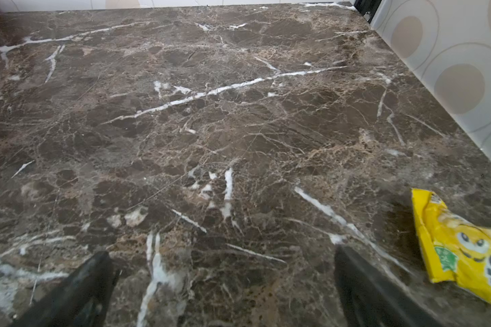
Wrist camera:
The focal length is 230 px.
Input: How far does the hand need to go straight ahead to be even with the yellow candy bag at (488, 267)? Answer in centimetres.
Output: About 2.3 cm.
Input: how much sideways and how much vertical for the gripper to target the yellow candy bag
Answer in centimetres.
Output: Right 15.1 cm; down 3.6 cm.
